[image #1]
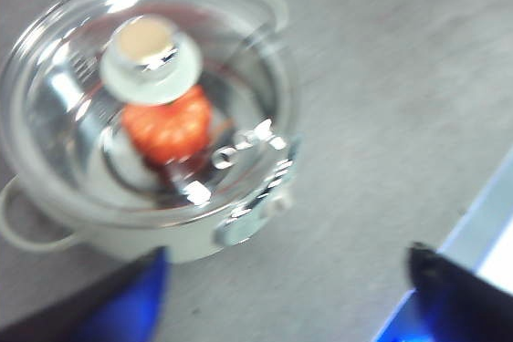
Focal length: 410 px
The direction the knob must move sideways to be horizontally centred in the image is right.
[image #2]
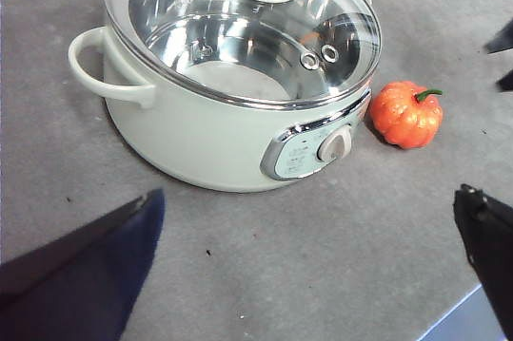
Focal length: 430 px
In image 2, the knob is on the right.
